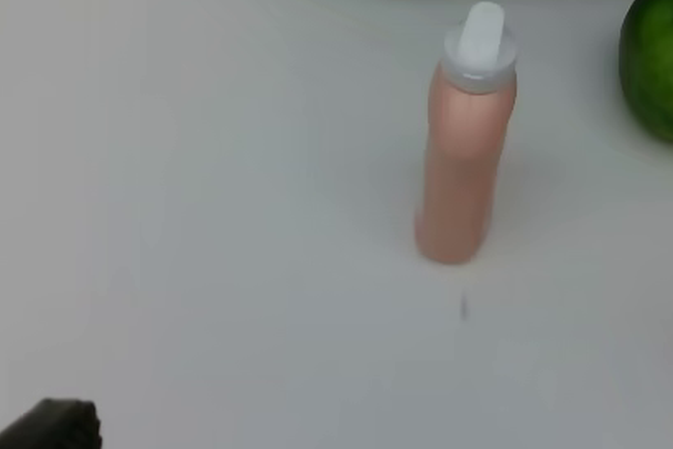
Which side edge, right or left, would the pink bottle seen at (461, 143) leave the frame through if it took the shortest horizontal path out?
right
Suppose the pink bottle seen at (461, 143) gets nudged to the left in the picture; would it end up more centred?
yes
